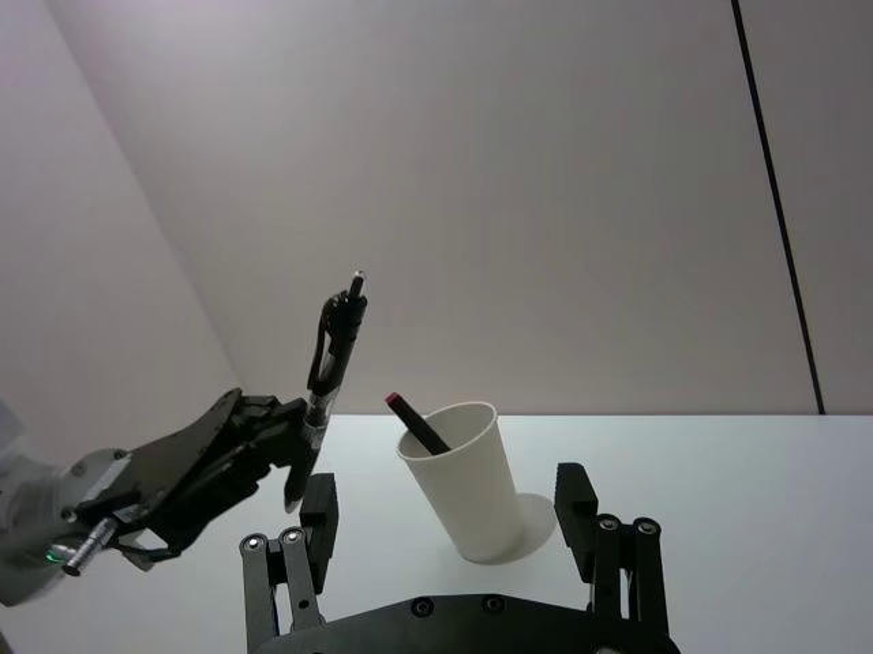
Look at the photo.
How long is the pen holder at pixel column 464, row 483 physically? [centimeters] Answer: about 13 cm
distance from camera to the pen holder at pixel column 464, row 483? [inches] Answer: about 16 in
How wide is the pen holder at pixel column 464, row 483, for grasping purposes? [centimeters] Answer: about 7 cm
